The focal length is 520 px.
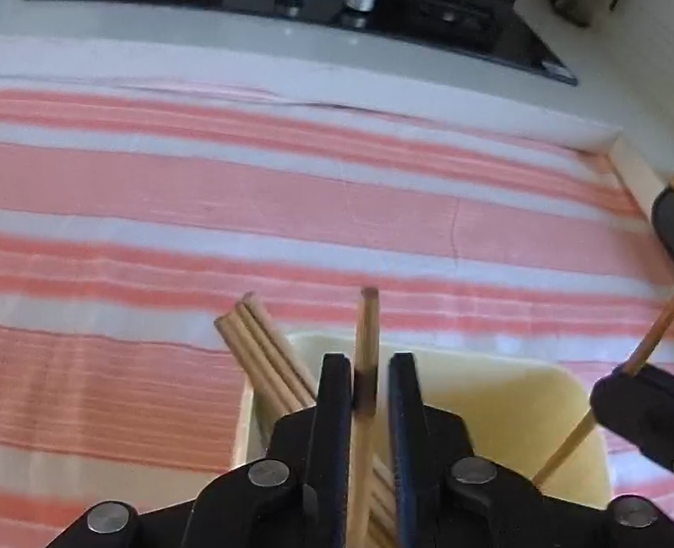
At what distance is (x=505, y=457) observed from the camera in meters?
0.246

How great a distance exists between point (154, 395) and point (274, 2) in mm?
488

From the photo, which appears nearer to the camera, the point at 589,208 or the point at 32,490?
the point at 32,490

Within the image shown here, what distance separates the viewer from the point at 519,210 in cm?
51.8

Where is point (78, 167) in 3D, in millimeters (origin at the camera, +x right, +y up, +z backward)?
(-221, 87, -400)

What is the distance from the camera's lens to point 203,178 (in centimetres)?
43.0

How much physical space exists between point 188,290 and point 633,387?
0.295m

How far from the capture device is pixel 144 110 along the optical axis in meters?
0.467

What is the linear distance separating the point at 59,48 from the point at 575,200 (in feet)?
1.947

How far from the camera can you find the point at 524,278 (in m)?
0.452

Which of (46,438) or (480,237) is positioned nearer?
(46,438)

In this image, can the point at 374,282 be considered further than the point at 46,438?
Yes

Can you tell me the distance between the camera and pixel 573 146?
633 millimetres

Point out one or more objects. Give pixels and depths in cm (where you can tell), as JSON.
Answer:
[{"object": "cream holder", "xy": [571, 397], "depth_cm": 23.0}, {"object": "counter", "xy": [30, 227], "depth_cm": 35.0}, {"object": "chopstick", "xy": [366, 320]}]

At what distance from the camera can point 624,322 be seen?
44.7cm

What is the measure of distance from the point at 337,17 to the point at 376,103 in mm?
135

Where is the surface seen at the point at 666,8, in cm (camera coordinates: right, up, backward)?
(61.0, 48.2, -73.2)

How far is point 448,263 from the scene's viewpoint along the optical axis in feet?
1.441
